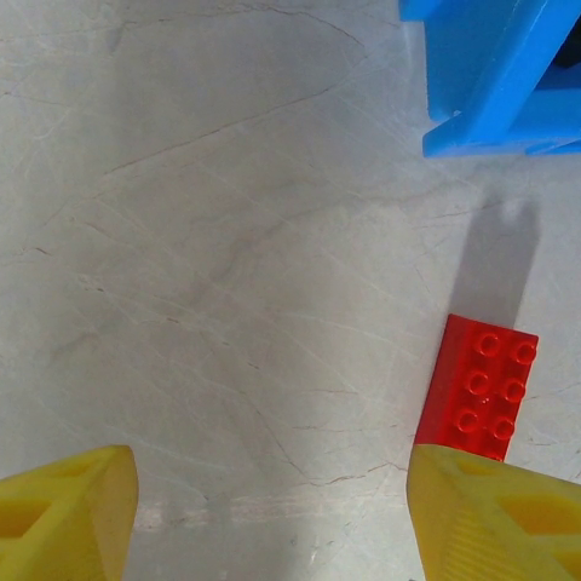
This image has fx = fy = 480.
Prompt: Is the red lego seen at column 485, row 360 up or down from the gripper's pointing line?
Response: Move the gripper down.

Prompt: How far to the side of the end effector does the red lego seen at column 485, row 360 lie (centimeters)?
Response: Should be 8.8 cm to the right.

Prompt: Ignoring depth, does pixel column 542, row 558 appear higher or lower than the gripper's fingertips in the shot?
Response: In the shot, pixel column 542, row 558 appears lower than the gripper's fingertips.

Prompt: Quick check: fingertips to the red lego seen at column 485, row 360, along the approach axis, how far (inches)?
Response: Approximately 3.6 in.

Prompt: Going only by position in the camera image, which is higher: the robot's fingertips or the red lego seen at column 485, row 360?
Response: The red lego seen at column 485, row 360 is higher in the camera image.

